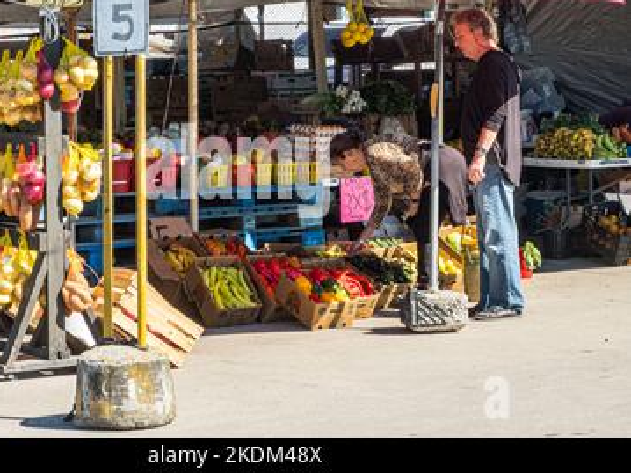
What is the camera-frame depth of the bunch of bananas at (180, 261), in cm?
1098.8
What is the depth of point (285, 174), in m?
12.57
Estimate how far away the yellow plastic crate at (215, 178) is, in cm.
1218.8
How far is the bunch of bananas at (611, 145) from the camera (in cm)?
1380.5
